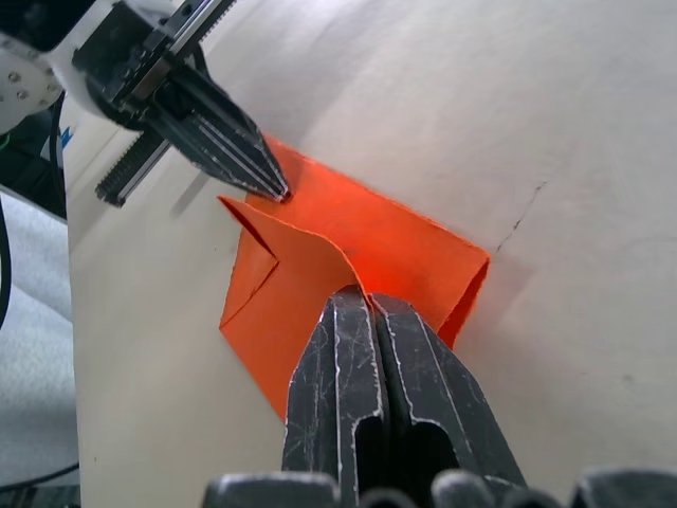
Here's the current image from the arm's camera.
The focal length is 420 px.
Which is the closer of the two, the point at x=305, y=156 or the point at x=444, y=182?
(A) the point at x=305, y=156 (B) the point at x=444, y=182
(B)
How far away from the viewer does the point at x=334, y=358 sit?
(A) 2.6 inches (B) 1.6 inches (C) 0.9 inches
(A)
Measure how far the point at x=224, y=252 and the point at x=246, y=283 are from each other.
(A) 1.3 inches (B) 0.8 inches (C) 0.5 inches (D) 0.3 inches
(A)
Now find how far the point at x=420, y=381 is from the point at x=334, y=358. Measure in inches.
0.5 inches
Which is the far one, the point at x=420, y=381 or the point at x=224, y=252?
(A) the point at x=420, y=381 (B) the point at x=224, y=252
(B)
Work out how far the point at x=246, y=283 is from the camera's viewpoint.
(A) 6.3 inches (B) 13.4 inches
(A)
